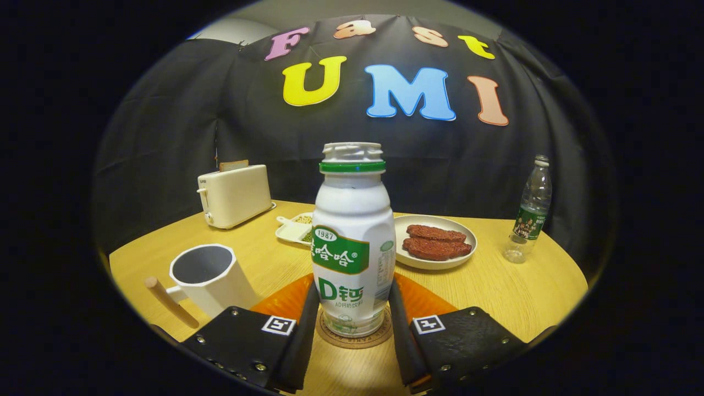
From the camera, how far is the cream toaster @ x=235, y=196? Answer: about 46.9 cm
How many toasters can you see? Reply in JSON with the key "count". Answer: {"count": 1}
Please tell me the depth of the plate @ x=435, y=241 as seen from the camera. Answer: about 32.7 cm
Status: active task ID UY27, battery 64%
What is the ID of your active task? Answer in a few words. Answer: Task ID UY27
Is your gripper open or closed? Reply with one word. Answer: Open
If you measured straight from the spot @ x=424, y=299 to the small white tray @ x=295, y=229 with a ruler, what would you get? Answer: about 40.1 cm
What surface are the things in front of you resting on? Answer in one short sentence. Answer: They are on a light wooden table.
